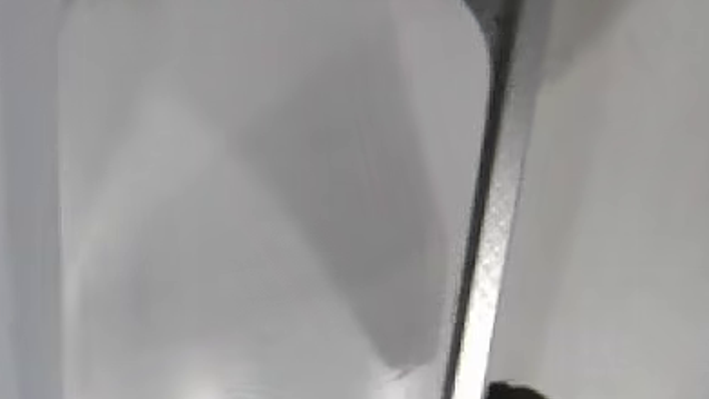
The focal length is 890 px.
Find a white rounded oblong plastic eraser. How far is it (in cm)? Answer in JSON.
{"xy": [271, 116], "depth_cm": 12.8}
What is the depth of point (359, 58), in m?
0.124
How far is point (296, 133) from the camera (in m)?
0.128
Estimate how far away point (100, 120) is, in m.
0.131
